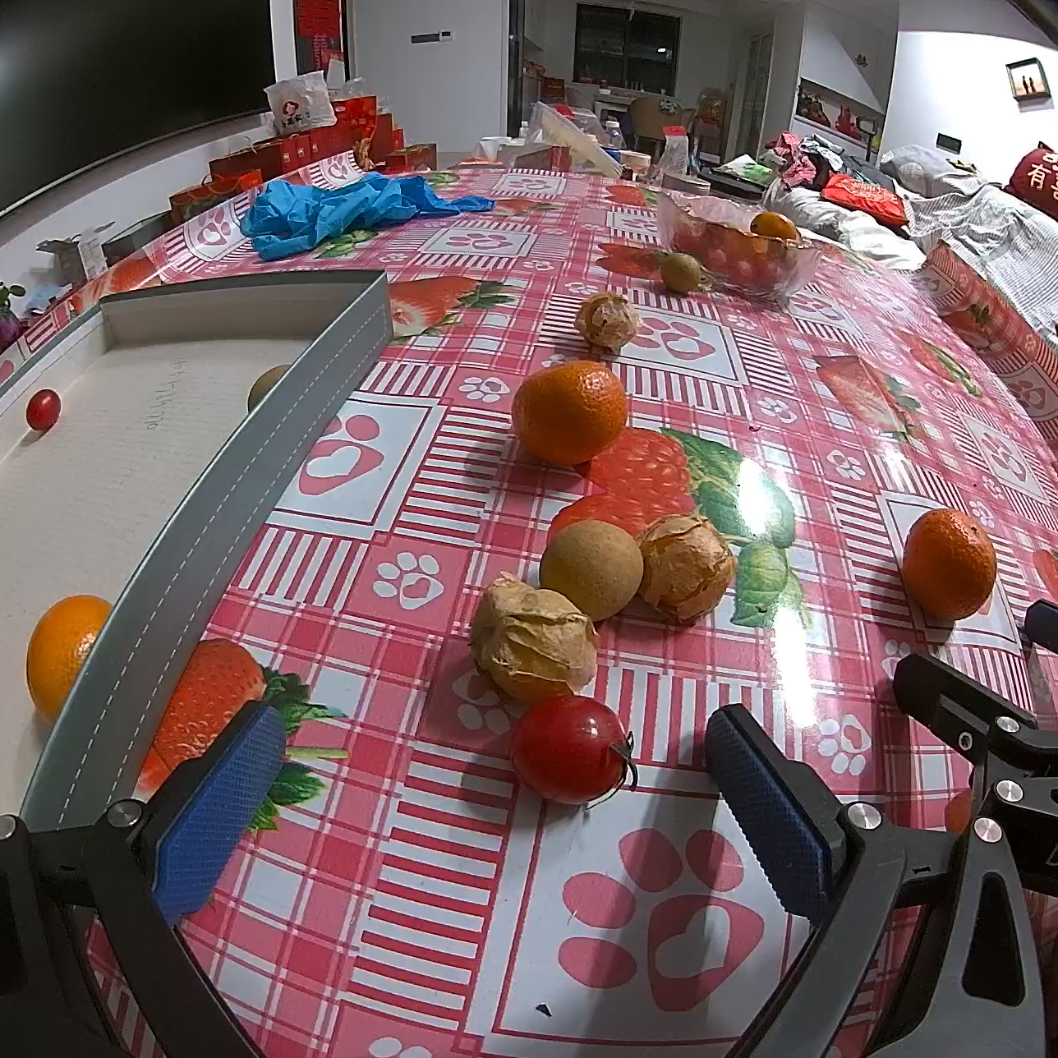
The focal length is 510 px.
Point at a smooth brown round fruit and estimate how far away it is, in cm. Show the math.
Position in the image: (591, 569)
Endpoints: (551, 538), (635, 593)
Apparent size = sqrt((635 - 551)^2 + (593 - 538)^2) = 100 px
Physical size: about 2.5 cm
Depth = focal length * physical size / apparent size = 510 * 2.5 / 100 = 12.8 cm
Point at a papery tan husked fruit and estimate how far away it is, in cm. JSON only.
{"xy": [533, 651], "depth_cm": 10.1}
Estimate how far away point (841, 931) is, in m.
0.039
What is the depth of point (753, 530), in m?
0.152
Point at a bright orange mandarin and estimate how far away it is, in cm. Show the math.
Position in the image: (568, 413)
Endpoints: (531, 374), (607, 453)
Apparent size = sqrt((607 - 531)^2 + (453 - 374)^2) = 110 px
Physical size: about 3.4 cm
Depth = focal length * physical size / apparent size = 510 * 3.4 / 110 = 15.8 cm
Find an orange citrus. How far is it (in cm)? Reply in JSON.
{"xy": [67, 654], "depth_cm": 8.6}
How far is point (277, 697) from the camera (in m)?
0.117
